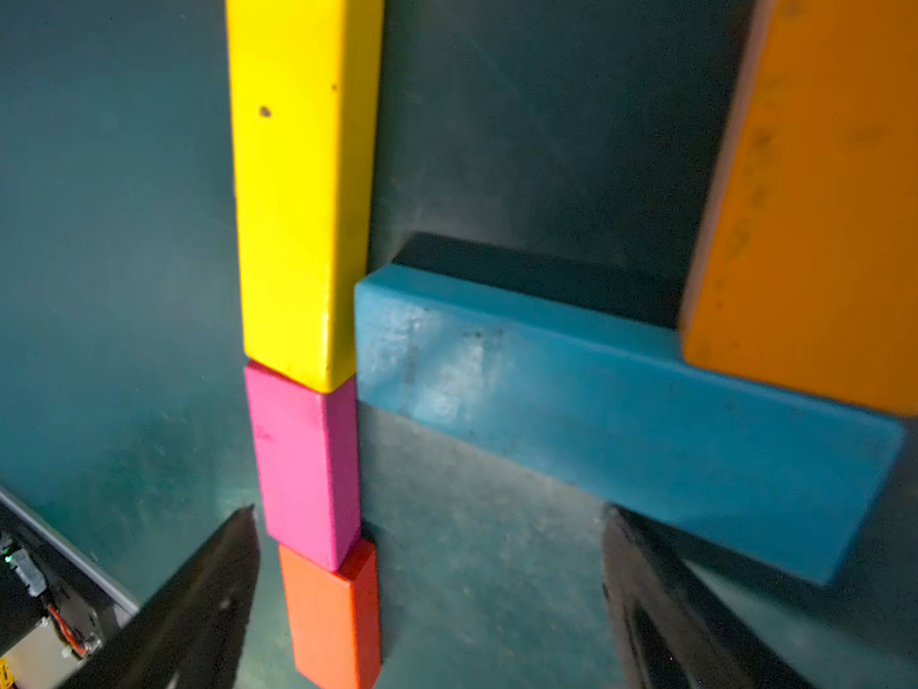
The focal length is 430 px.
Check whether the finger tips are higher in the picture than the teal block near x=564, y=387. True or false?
false

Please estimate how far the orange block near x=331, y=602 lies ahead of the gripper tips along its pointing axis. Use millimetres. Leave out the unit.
21

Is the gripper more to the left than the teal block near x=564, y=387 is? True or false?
true

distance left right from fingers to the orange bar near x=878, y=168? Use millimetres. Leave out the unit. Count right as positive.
56

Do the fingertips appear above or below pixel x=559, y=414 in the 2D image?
below

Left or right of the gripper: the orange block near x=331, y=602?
left

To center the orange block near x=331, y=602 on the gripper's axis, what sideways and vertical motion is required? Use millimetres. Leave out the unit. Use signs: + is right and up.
(-29, -55)

